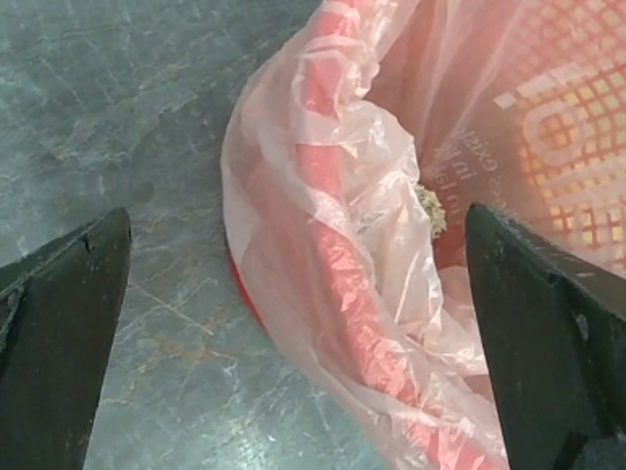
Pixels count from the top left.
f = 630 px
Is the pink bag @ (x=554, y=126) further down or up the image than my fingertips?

Up

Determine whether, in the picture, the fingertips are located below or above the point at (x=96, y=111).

Below

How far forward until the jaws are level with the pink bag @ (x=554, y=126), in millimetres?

168mm

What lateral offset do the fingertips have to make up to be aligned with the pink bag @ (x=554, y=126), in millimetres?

Right: 152mm

